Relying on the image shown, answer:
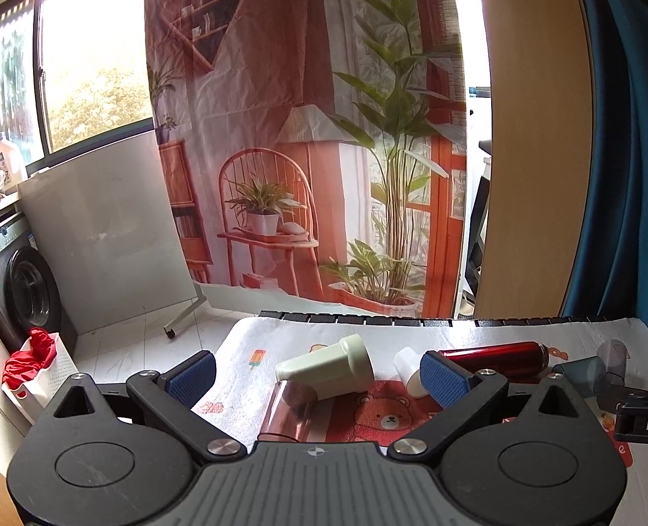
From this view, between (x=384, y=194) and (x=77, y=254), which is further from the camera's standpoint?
(x=77, y=254)

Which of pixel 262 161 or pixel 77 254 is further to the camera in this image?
pixel 77 254

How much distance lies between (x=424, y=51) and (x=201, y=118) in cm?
81.5

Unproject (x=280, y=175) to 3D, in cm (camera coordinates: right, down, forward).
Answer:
(-14.6, -29.7, 104.7)

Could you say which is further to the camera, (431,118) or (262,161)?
(262,161)

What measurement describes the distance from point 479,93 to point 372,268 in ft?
3.603

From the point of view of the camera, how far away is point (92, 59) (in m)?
1.751

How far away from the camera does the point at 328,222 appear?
1062 mm

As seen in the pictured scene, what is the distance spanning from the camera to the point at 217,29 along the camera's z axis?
85.1 centimetres

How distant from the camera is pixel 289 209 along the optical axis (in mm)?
1098

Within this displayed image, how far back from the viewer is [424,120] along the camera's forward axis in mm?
786

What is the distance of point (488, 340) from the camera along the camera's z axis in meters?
0.540

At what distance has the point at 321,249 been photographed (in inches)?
44.12

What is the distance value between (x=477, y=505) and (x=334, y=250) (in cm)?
106.6

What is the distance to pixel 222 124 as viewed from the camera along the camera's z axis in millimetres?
1031

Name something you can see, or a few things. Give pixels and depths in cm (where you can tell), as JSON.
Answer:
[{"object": "clear pink cup", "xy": [287, 413]}, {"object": "pale green cup", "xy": [328, 368], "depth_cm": 43.0}]

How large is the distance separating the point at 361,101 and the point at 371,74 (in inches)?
3.45

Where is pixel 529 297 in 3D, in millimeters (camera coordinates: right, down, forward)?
(581, 90, 759)
